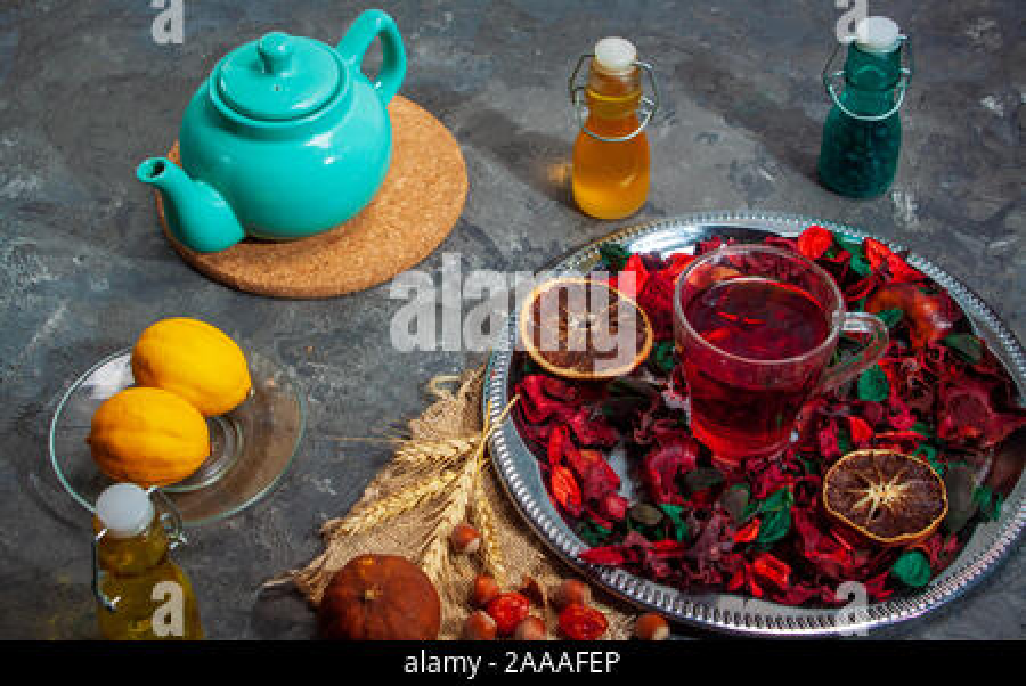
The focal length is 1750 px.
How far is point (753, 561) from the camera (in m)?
0.911
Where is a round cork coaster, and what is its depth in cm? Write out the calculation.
Position in the image: (363, 235)
Edge pixels: (231, 286), (466, 167)
Apparent size = sqrt((466 - 231)^2 + (286 - 167)^2) = 263 px
Physical size: about 16.6 cm
Distance = focal length * physical size / apparent size = 1750 * 16.6 / 263 = 110.5 cm
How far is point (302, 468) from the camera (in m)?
0.993
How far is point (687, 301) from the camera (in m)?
0.927
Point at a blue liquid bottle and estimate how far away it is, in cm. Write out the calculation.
Position in the image: (865, 112)
Edge pixels: (851, 197), (883, 17)
Apparent size = sqrt((883 - 851)^2 + (197 - 17)^2) = 183 px
Physical size: about 11.4 cm
Distance = focal length * physical size / apparent size = 1750 * 11.4 / 183 = 109.0 cm
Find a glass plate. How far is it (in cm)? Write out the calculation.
Position in the image: (231, 441)
Edge pixels: (51, 438), (297, 443)
Apparent size = sqrt((297 - 51)^2 + (443 - 438)^2) = 246 px
Physical size: about 13.8 cm
Distance = focal length * physical size / apparent size = 1750 * 13.8 / 246 = 98.2 cm
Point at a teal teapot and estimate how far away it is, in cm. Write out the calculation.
Position in the image: (281, 140)
Edge pixels: (169, 229), (402, 44)
Apparent size = sqrt((402 - 169)^2 + (229 - 44)^2) = 298 px
Physical size: about 17.6 cm
Distance = focal length * physical size / apparent size = 1750 * 17.6 / 298 = 103.4 cm
